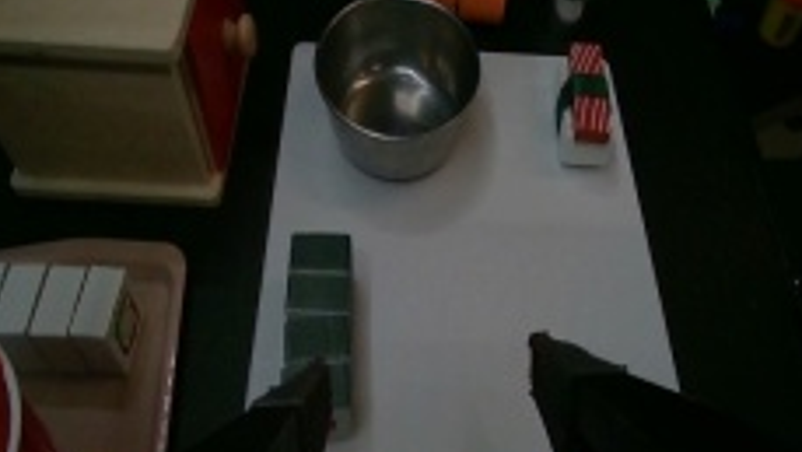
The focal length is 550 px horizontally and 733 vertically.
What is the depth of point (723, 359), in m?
0.362
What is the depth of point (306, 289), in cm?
32.1
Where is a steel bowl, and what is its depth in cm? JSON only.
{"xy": [397, 75], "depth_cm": 44.6}
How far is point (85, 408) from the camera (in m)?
0.324
